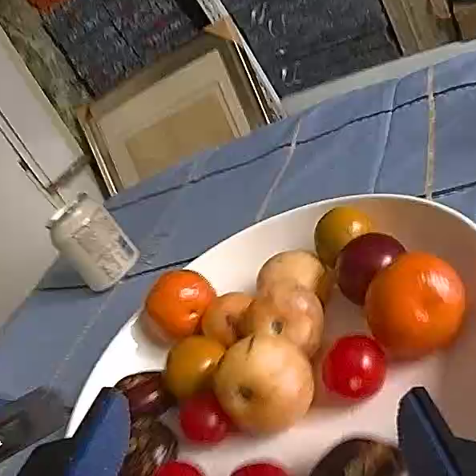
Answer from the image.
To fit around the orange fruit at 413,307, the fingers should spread 4.5 centimetres.
